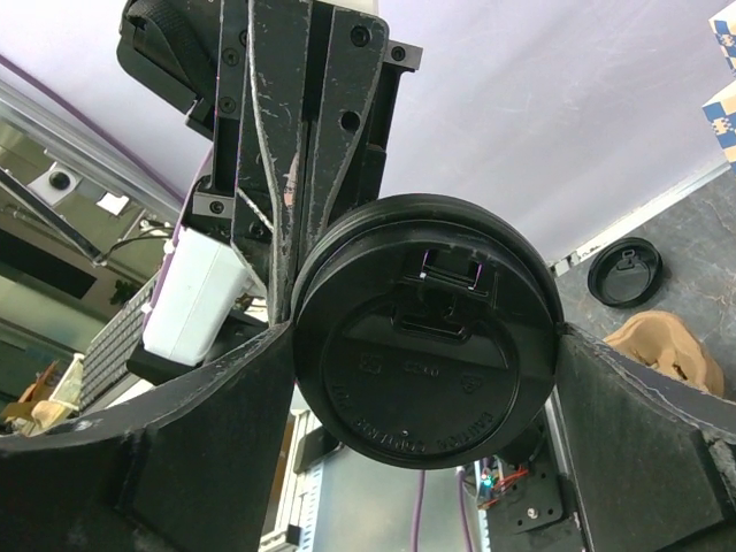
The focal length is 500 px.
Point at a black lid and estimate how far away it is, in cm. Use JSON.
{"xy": [626, 267], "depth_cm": 62.6}
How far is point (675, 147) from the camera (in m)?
0.682
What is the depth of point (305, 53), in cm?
18.0
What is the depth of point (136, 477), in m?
0.064
